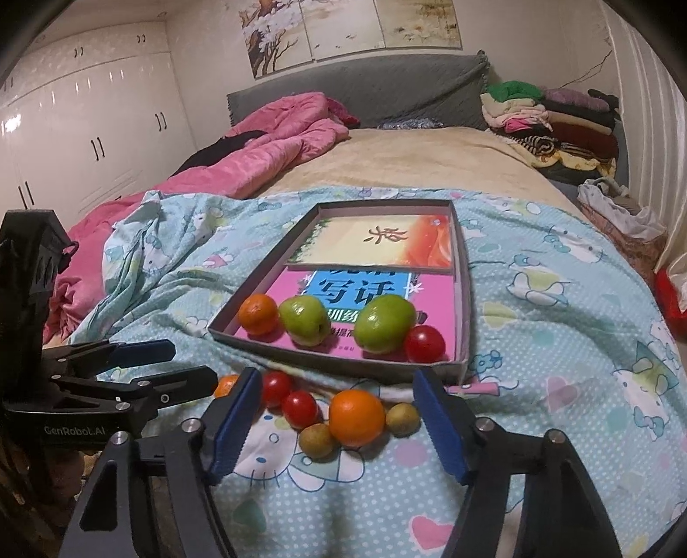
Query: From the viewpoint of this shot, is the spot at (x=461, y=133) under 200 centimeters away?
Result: Yep
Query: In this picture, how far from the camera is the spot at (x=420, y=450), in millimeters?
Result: It's roughly 146 millimeters from the lens.
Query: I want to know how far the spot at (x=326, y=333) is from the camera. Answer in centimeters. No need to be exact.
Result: Close to 22 centimeters.
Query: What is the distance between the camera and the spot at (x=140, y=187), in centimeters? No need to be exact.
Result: Approximately 179 centimeters.
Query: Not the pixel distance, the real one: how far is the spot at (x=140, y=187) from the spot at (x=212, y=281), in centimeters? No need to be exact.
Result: The distance is about 234 centimeters.
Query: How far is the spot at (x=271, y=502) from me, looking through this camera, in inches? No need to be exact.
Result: Depth: 5 inches.
